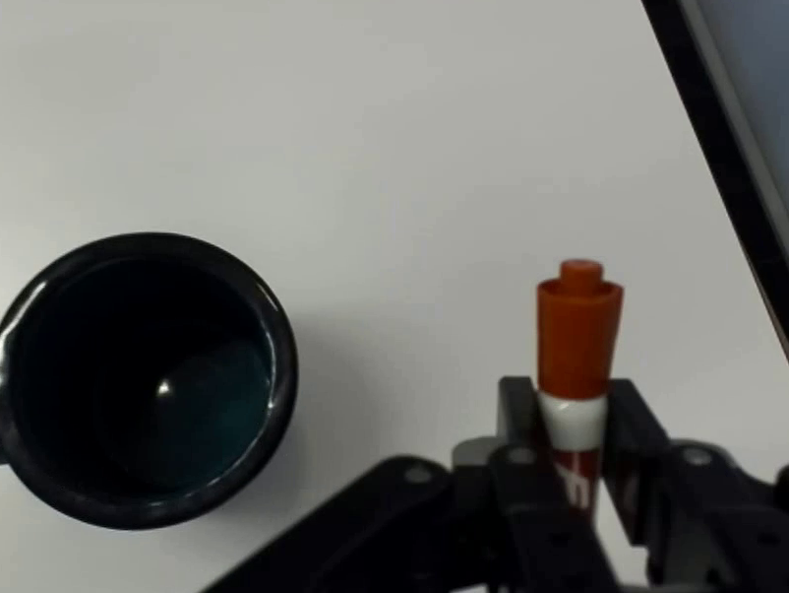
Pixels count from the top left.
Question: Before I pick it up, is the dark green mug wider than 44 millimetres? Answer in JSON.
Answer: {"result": true}

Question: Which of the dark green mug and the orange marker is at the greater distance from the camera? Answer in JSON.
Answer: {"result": "dark green mug"}

